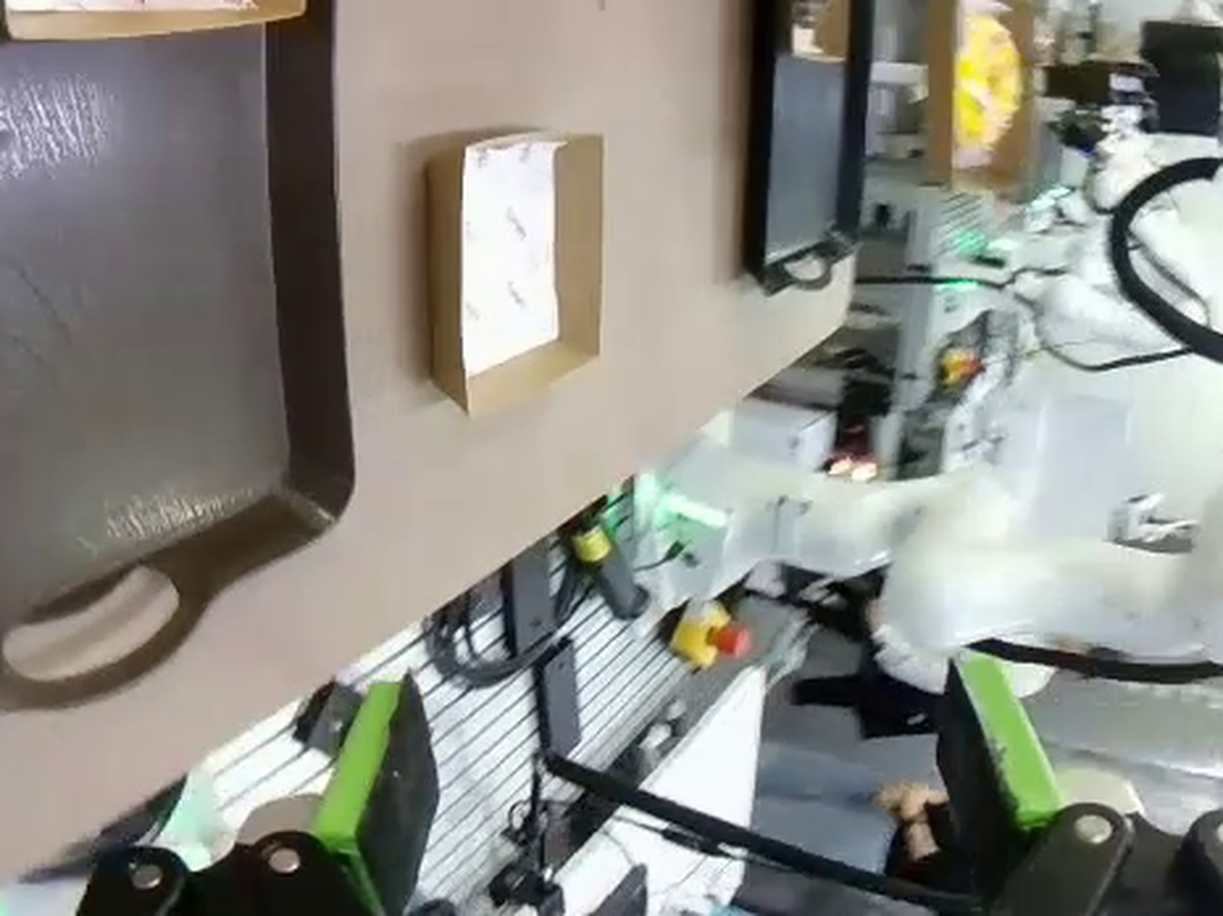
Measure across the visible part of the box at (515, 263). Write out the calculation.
Actual size ≈ 15.4 cm
Endpoints: (515, 135), (515, 404)
Apparent size = 404 − 135 = 269 px
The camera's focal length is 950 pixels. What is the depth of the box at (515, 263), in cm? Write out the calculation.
Distance = focal length × actual size / apparent size = 950 × 15.4 / 269 = 54.4 cm
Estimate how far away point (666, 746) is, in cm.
120.6
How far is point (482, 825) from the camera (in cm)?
87.6
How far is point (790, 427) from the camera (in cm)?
262.8
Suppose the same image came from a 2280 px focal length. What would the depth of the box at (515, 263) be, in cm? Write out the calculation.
Distance = focal length × actual size / apparent size = 2280 × 15.4 / 269 = 130.5 cm
